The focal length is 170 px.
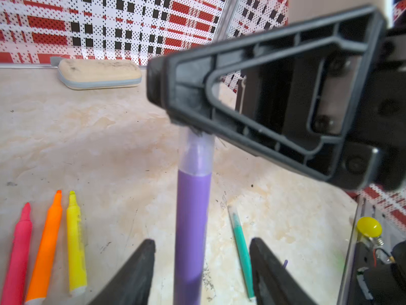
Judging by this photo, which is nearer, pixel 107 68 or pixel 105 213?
pixel 105 213

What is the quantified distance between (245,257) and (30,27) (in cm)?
63.6

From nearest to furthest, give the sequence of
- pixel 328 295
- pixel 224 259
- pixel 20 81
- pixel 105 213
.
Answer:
pixel 105 213 < pixel 224 259 < pixel 328 295 < pixel 20 81

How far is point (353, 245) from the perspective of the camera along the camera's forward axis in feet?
1.30

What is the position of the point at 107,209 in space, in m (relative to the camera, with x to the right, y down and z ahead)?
(-0.144, 0.079, 0.254)

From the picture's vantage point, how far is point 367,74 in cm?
6.8

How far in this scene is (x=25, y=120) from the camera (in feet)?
0.96

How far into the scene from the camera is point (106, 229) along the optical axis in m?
0.24

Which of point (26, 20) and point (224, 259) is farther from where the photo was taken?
point (26, 20)

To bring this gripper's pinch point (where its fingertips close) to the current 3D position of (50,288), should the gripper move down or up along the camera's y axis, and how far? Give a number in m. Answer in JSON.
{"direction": "down", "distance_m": 0.088}

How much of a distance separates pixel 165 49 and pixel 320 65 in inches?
26.80

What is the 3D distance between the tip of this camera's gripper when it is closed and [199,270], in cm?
1.5

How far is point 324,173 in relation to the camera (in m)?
0.08

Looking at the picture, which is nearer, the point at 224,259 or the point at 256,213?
the point at 224,259

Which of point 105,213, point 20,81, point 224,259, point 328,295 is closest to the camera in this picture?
point 105,213

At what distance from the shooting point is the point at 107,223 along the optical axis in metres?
0.24

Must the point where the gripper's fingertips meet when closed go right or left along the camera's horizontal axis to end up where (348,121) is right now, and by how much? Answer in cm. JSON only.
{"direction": "right", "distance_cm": 6.0}

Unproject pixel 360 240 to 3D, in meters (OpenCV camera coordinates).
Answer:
(0.372, 0.195, 0.411)

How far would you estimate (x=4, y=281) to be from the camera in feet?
0.57

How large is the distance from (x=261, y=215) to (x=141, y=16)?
616 mm

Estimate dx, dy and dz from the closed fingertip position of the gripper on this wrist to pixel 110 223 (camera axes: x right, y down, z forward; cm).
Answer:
(-13.1, 4.5, 14.8)

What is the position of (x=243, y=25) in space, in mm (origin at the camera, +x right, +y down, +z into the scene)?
(156, -463, 663)

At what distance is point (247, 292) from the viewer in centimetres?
25.4

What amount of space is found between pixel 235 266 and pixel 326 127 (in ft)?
0.87

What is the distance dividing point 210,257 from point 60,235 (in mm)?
205

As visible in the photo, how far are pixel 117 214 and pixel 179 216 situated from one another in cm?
22.5

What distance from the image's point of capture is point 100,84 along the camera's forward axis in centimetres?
39.9
